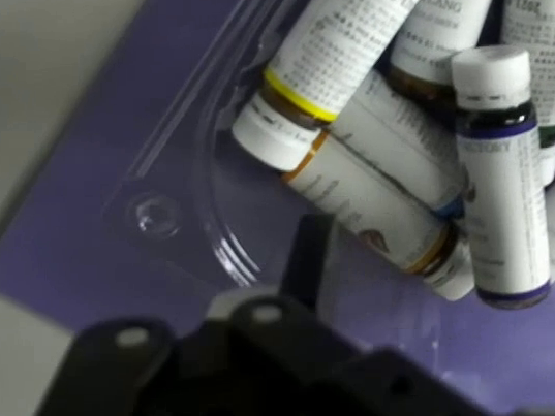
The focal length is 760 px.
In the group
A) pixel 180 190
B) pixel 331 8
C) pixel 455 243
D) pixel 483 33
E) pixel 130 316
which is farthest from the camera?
pixel 130 316

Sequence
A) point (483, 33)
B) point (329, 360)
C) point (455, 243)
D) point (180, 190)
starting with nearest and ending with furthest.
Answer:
1. point (329, 360)
2. point (483, 33)
3. point (455, 243)
4. point (180, 190)

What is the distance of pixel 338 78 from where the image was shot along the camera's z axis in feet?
0.661

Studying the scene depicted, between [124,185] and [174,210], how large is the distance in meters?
0.019

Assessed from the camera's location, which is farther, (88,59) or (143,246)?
(143,246)

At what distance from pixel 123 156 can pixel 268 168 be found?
0.050 m

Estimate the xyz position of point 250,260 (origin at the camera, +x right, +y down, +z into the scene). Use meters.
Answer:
(-0.009, 0.019, 0.286)

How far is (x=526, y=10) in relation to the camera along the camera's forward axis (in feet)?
0.682

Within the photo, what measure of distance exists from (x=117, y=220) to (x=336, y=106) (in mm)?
111

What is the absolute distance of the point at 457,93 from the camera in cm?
21.2

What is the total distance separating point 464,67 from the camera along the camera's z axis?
0.673ft

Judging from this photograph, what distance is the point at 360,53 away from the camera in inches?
7.82

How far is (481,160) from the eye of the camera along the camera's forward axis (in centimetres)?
21.3

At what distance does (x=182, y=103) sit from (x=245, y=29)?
0.033m

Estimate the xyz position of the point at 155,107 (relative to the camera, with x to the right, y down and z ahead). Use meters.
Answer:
(-0.040, -0.034, 0.264)

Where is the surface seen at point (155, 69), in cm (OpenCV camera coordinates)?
(-3.9, -4.6, 25.8)

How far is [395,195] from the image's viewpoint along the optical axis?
243 millimetres

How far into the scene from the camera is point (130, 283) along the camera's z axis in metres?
0.298

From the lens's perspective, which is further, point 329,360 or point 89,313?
point 89,313

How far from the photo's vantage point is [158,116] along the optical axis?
266 mm

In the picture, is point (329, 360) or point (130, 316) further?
point (130, 316)

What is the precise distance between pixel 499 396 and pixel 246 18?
0.172 meters

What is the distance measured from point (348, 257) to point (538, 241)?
75 millimetres
